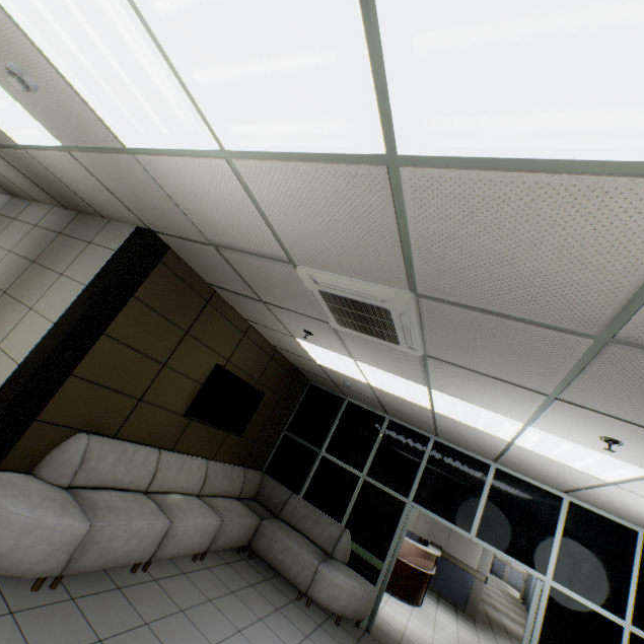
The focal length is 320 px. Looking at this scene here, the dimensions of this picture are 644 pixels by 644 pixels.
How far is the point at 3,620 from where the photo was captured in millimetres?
2424

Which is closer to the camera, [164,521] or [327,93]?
[327,93]

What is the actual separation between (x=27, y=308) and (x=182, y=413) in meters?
2.21

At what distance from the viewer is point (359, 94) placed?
116 centimetres

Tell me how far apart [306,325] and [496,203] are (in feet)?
9.24

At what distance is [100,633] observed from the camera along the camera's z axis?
274 cm

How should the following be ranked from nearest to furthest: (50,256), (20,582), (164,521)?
(20,582) → (164,521) → (50,256)

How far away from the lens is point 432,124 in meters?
1.13

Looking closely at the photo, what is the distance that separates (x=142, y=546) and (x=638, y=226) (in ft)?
15.8

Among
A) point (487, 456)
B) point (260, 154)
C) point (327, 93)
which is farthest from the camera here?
point (487, 456)

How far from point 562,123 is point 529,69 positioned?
0.19m

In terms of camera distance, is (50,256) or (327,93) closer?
(327,93)

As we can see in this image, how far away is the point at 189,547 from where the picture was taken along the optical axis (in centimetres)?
425

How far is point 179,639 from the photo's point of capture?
10.2ft

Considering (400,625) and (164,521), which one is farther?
(400,625)

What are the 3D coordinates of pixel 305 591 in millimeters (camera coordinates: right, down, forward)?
(-253, 4159, 5010)

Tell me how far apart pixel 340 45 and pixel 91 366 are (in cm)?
375

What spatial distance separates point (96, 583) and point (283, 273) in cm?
360

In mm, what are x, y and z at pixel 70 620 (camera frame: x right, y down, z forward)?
(-2100, 2487, 2706)

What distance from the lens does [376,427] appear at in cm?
671

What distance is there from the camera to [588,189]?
3.51 ft

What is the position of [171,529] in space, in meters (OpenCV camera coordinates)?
(-1.80, 2.49, 3.89)

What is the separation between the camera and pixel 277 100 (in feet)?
4.41
